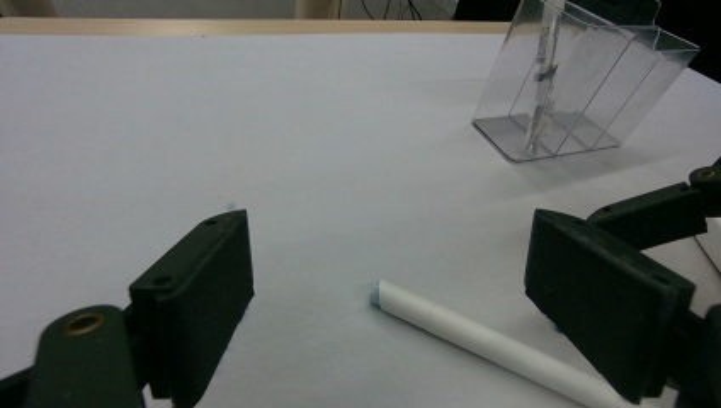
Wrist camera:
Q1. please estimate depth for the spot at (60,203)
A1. 187 millimeters

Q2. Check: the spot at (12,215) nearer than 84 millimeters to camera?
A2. no

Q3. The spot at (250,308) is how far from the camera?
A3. 164 millimeters

